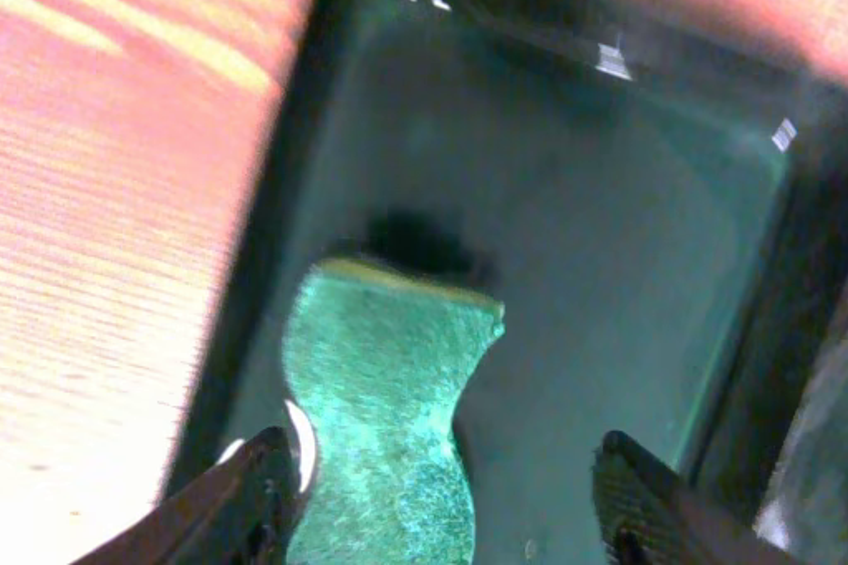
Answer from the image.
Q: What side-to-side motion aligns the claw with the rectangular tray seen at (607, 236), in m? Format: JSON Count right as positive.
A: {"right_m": 0.061}
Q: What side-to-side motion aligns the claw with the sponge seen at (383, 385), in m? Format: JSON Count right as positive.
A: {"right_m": -0.018}
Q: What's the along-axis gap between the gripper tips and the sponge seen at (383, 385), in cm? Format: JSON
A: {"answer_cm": 6.4}
